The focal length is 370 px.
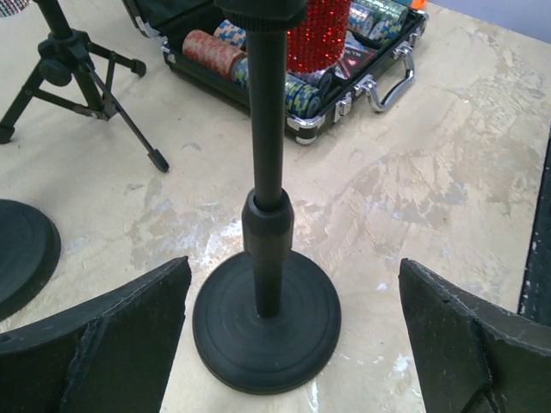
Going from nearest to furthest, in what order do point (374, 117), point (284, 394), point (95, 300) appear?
1. point (95, 300)
2. point (284, 394)
3. point (374, 117)

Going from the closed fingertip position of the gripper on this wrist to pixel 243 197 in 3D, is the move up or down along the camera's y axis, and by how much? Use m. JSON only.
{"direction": "up", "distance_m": 0.034}

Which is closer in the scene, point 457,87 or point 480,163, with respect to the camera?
point 480,163

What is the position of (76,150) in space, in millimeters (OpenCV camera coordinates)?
(-191, -54, 377)

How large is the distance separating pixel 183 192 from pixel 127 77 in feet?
0.615

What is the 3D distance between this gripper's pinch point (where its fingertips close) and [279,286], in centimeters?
8.3

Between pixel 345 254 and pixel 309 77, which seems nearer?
pixel 345 254

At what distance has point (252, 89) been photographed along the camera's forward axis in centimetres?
11.3

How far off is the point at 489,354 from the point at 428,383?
43mm

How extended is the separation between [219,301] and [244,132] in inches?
7.66

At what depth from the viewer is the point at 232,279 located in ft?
0.930

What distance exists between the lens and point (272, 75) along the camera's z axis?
4.21 inches

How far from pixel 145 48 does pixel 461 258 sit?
44.2cm

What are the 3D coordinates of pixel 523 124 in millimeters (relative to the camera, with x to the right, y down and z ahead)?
(304, -101, 422)

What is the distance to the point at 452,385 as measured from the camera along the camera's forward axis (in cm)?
9.0

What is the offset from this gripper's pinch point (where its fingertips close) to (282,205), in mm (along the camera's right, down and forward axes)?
(-4, -26, 14)

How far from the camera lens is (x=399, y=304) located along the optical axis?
0.288m

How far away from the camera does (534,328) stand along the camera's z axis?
78 mm

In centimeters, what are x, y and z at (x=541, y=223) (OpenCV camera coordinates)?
(25.9, 1.6, 33.3)

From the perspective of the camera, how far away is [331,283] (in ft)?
0.954

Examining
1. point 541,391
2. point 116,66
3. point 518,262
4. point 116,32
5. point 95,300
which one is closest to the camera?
point 541,391

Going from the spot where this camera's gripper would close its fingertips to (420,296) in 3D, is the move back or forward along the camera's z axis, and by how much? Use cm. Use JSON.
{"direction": "back", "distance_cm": 3.0}

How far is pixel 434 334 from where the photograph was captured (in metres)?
0.104

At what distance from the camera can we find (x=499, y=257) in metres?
0.313

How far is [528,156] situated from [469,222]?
5.35 inches

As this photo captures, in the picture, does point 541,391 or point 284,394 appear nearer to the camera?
point 541,391

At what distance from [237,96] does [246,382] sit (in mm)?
276
